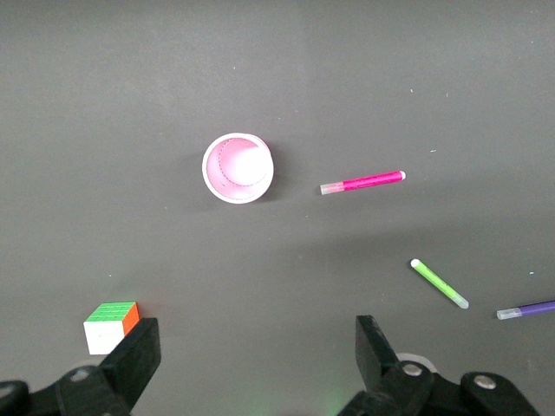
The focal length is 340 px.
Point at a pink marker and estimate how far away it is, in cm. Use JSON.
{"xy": [392, 177], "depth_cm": 52.6}
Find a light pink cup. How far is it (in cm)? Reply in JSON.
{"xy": [238, 164], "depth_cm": 52.0}
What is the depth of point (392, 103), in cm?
50.3
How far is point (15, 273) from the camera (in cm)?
56.7
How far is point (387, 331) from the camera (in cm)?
60.6
